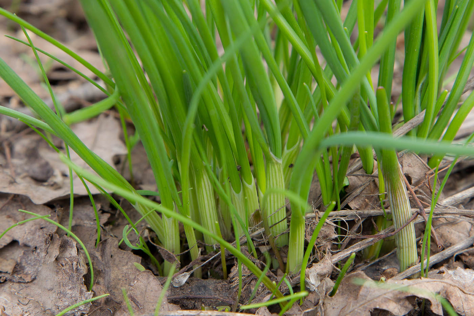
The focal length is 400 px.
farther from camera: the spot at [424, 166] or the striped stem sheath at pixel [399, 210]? The spot at [424, 166].
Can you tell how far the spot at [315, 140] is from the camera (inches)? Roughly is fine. ~4in.
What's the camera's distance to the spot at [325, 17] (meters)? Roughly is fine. ~0.12m.
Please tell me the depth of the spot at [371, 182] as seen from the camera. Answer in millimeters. ~174mm.
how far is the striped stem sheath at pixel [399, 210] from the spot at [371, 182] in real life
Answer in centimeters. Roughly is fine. ~3cm.
